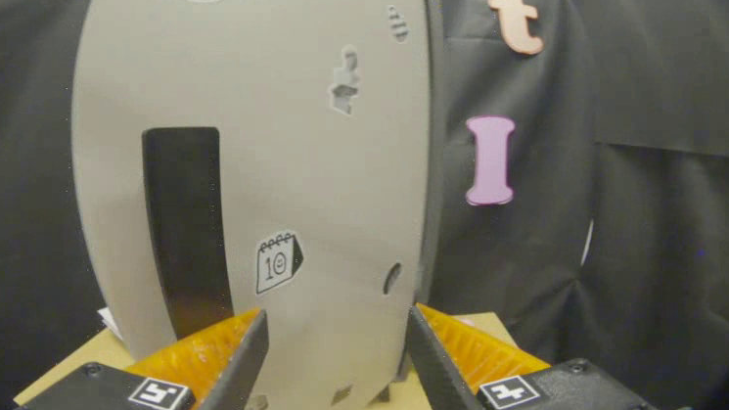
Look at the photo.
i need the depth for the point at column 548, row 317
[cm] Depth: 90.6 centimeters.
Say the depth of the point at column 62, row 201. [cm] It's roughly 64.9 centimeters from the lens.
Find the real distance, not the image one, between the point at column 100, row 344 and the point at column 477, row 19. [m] Somewhere around 1.473 meters.
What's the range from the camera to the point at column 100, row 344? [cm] Close to 54.3 centimeters.
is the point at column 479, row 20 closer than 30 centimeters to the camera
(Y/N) N
